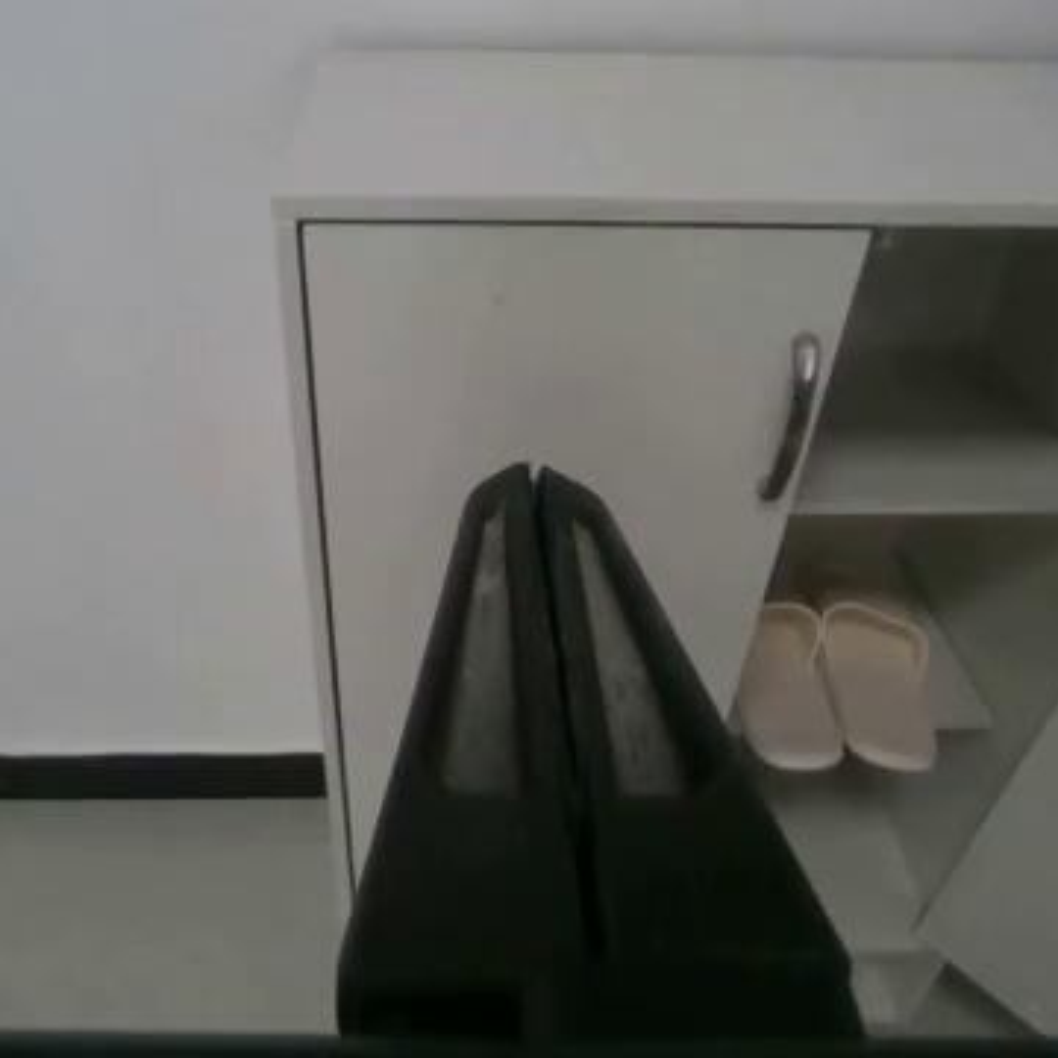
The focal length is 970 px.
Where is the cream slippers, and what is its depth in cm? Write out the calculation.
Position in the image: (847, 674)
Opposite edges: (828, 692), (925, 681)
Span in the image = √((925 − 828)² + (692 − 681)²) = 98 px
Actual span ≈ 7.2 cm
Distance from the camera = focal length × actual span ÷ span in the image = 970 × 7.2 ÷ 98 = 71.3 cm
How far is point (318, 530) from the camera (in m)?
0.427
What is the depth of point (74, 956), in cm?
84.8
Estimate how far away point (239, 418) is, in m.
0.695
